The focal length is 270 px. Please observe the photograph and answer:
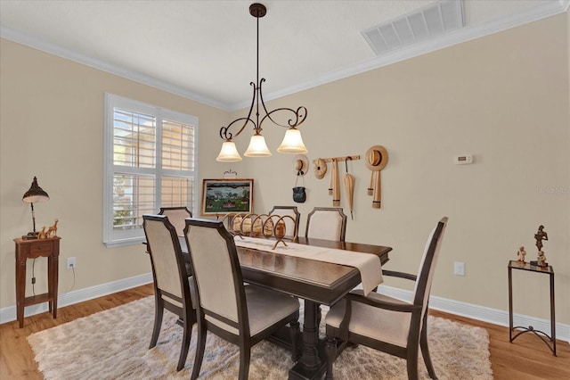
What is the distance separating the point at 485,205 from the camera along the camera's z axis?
2.54 m

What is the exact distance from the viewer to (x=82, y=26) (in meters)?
2.48

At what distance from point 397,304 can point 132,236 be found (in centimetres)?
324

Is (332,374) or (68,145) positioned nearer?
(332,374)

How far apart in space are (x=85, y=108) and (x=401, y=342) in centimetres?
372

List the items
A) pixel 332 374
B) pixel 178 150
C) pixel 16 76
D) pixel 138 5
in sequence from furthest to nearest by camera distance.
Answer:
pixel 178 150
pixel 16 76
pixel 138 5
pixel 332 374

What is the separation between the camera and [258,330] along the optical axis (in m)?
1.55

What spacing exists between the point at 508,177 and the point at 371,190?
1.23m

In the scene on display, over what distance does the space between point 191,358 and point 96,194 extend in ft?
7.36

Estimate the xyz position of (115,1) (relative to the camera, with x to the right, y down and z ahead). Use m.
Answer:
(-1.35, -1.49, 2.17)

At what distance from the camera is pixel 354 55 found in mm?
3055

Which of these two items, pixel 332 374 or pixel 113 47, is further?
pixel 113 47

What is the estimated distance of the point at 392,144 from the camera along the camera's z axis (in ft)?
10.0

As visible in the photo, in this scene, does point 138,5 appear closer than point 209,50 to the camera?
Yes

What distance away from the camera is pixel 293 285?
138 centimetres

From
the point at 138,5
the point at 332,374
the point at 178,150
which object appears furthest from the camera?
the point at 178,150

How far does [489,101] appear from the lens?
2523 millimetres

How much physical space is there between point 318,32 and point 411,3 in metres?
0.81

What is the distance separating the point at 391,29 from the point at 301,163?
1817 mm

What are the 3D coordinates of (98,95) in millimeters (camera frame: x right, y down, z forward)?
(-2169, -1092, 3174)

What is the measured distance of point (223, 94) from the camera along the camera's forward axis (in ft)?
13.7

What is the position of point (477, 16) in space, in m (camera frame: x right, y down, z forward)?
(1.69, -1.52, 2.40)

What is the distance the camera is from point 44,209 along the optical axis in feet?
9.12
